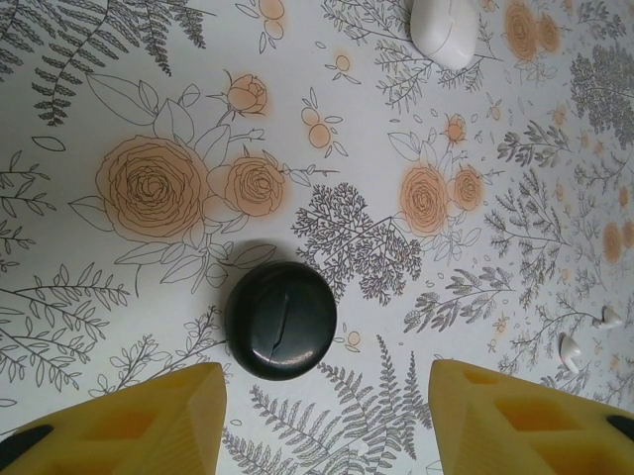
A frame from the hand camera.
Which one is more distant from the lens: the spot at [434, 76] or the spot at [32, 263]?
spot at [434, 76]
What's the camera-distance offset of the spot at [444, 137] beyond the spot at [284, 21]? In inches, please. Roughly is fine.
2
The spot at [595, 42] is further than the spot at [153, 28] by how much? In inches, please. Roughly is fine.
8
